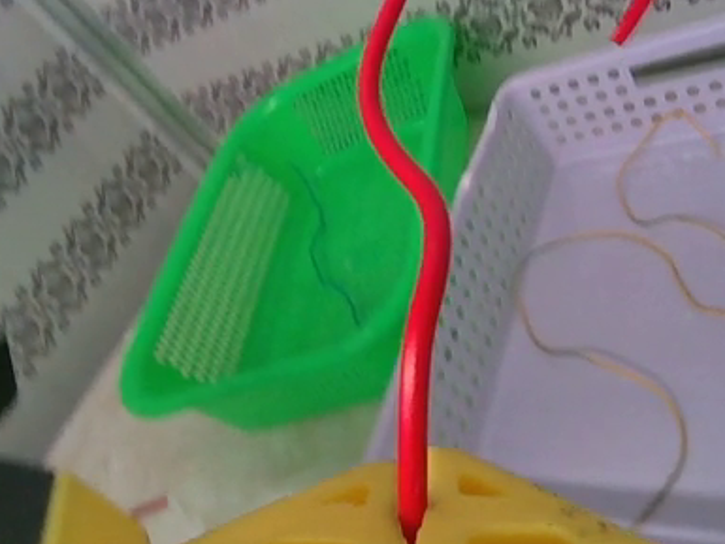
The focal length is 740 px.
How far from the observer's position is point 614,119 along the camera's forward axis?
20.23 inches

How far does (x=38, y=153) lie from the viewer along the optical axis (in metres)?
0.82

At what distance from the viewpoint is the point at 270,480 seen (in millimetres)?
544

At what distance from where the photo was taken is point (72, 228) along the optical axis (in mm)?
851

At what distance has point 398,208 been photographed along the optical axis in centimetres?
65.6

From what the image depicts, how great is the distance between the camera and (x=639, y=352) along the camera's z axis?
0.42 m

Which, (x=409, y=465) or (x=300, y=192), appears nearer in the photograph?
(x=409, y=465)

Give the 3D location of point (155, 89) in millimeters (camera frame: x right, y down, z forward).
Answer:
(-251, -223, 903)

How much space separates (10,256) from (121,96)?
0.23 meters

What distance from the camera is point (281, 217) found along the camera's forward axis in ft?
2.42

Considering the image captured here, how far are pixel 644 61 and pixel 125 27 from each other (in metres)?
0.61

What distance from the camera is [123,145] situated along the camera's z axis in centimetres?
89.9

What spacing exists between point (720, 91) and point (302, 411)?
36.0cm

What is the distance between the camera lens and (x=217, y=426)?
24.47 inches

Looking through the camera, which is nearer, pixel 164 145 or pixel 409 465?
pixel 409 465

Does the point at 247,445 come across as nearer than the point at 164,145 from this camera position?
Yes

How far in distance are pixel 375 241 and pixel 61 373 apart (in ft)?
1.35

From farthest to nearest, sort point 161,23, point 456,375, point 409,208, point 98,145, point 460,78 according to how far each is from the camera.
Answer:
point 98,145 → point 161,23 → point 460,78 → point 409,208 → point 456,375

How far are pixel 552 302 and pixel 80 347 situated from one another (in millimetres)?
576

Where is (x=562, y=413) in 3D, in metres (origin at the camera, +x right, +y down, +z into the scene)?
(0.115, 0.081, 0.427)

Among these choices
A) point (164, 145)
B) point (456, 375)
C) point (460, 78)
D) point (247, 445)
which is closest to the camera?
point (456, 375)

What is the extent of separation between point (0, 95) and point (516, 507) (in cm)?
85.0

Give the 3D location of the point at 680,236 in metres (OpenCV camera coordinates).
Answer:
(0.199, -0.022, 0.452)
